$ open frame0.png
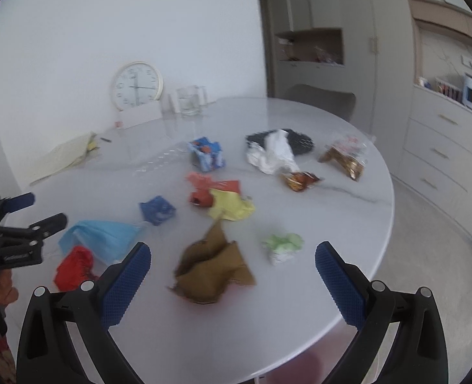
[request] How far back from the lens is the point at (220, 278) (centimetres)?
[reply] I'd say 18.1 cm.
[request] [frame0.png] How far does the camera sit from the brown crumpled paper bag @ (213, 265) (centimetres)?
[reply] I'd say 18.3 cm.
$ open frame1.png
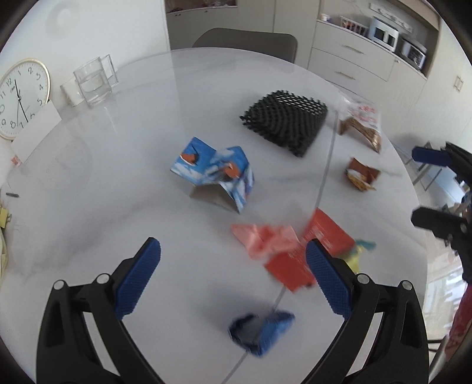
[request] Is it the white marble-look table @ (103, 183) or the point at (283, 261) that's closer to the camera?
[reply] That would be the point at (283, 261).
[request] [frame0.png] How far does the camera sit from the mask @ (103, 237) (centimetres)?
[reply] Looks like 21.9 cm.
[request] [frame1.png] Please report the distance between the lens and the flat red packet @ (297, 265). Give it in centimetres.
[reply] Depth: 14.5 cm.
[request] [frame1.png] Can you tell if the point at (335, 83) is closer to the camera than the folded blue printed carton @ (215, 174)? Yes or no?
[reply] No
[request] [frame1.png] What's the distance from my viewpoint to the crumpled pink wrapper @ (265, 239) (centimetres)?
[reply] Close to 15.6 cm.
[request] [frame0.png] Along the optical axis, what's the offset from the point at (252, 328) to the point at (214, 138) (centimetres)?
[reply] Around 36.8 cm, I think.
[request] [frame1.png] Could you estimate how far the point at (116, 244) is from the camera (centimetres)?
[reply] I'd say 16.6 cm.
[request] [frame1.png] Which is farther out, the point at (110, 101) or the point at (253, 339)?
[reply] The point at (110, 101), it's more distant.
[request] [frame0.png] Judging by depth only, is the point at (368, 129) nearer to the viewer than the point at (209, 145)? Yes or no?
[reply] No
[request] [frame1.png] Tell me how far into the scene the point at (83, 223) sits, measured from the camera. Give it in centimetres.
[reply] Around 17.6 cm.
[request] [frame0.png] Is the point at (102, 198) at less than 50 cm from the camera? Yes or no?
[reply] Yes
